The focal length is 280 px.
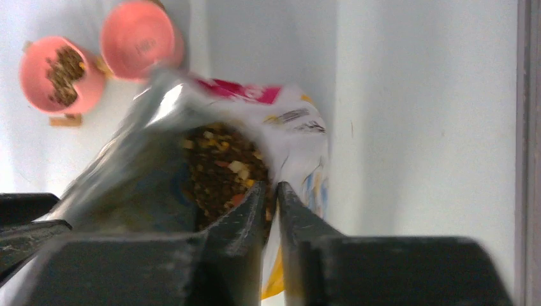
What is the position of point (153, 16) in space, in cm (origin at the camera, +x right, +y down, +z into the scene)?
(-19.4, -22.4, 44.3)

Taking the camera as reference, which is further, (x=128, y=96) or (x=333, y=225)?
(x=128, y=96)

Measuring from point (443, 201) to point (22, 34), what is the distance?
0.806 metres

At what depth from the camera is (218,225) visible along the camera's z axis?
8.6 cm

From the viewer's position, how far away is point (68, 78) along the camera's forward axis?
0.461 metres

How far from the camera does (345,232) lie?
455 millimetres

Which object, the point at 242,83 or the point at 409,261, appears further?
the point at 242,83

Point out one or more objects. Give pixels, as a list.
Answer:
- kibble (220,166)

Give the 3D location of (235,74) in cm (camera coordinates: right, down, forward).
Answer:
(-6.4, -13.5, 46.7)

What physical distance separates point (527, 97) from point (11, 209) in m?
0.626

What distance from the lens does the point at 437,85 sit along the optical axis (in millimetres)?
430

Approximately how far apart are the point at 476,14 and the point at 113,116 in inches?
24.68

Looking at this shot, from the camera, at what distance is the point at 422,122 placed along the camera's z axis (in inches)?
17.12

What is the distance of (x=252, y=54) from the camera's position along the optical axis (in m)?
0.463

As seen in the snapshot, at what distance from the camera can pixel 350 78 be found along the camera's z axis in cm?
44.5

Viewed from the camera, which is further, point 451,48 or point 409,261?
point 451,48

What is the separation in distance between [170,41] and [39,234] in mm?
366

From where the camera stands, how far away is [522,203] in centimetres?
42.3
